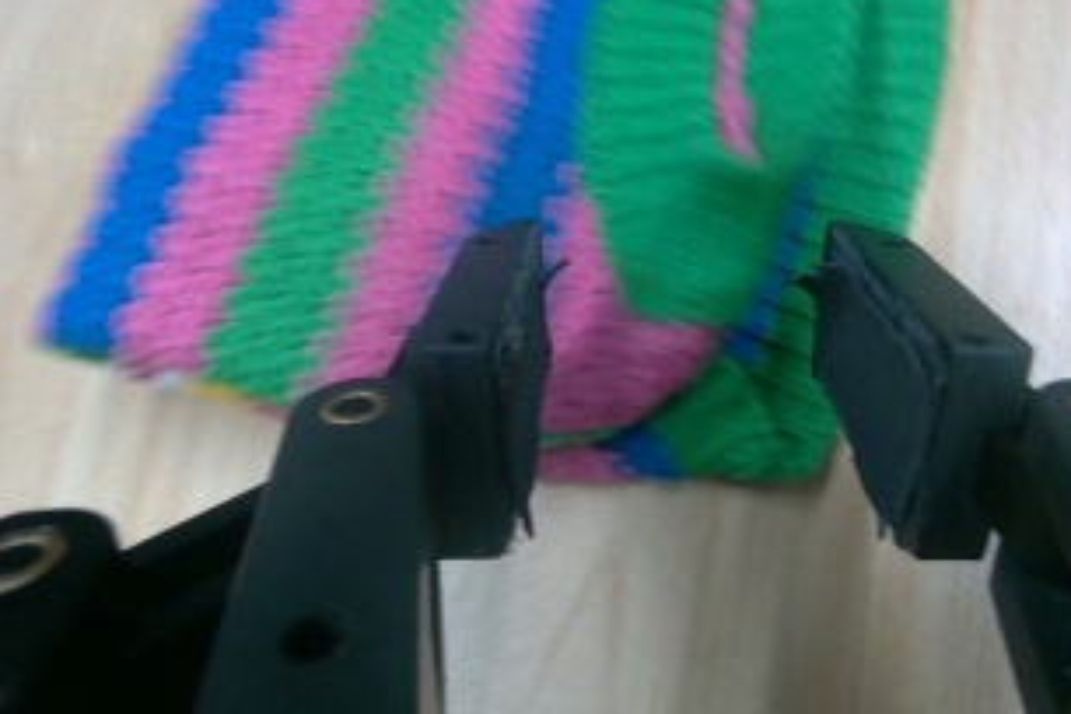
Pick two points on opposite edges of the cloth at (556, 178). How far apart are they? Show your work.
Real span ≈ 15.8 cm
Opposite edges: (110, 178), (918, 178)
Span in pixels = 918 − 110 = 808 px
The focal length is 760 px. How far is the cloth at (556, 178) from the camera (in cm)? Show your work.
Distance from the camera = focal length × real span ÷ span in pixels = 760 × 15.8 ÷ 808 = 14.9 cm
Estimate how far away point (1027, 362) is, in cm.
7.2
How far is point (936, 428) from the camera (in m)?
0.074
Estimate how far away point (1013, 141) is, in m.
0.128
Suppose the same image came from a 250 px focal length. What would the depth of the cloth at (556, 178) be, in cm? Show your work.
Distance from the camera = focal length × real span ÷ span in pixels = 250 × 15.8 ÷ 808 = 4.9 cm
